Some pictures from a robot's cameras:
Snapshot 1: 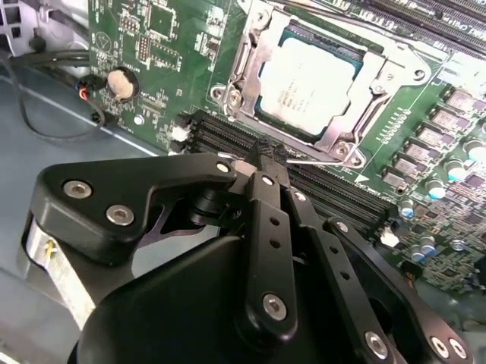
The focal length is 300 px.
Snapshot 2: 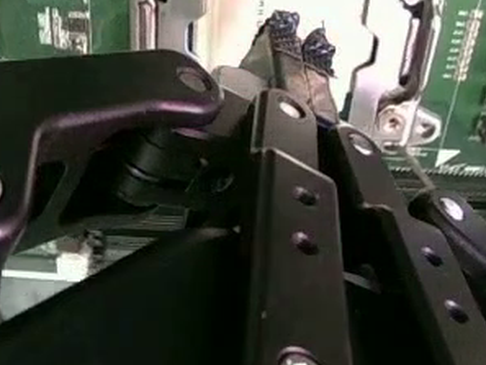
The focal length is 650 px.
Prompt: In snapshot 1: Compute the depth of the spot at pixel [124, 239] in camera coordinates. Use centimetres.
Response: 6.7 cm

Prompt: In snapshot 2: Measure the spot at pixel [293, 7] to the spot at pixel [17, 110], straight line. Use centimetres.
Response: 9.9 cm

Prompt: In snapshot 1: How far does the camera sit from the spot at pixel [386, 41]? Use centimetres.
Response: 14.0 cm

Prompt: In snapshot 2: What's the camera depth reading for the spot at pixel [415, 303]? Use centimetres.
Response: 8.6 cm

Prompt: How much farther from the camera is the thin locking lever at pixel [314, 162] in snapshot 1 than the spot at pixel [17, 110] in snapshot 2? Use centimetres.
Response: 10.5 cm

